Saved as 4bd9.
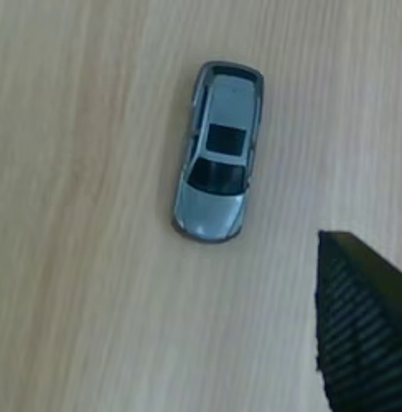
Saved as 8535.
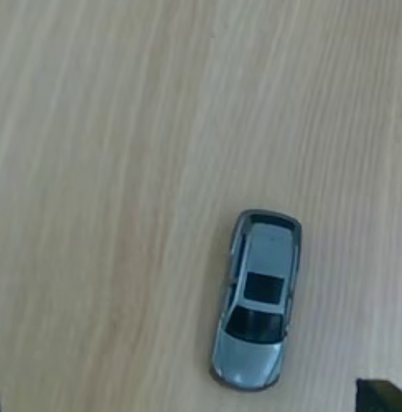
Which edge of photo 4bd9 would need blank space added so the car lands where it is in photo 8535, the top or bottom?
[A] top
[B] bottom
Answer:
A
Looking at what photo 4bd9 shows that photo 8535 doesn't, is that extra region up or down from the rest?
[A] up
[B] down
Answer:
B
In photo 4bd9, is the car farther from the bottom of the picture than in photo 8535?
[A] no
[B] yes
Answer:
B
